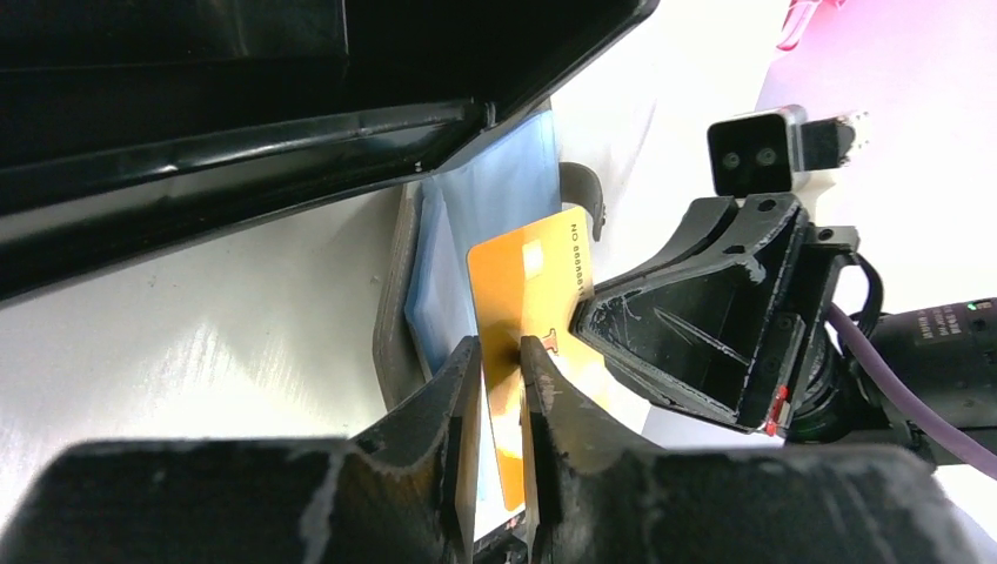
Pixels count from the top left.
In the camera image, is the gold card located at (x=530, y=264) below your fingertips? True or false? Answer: False
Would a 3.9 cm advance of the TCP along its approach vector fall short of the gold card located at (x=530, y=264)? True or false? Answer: False
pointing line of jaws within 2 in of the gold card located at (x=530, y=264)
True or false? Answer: True
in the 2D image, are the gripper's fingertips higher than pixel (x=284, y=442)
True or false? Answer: True
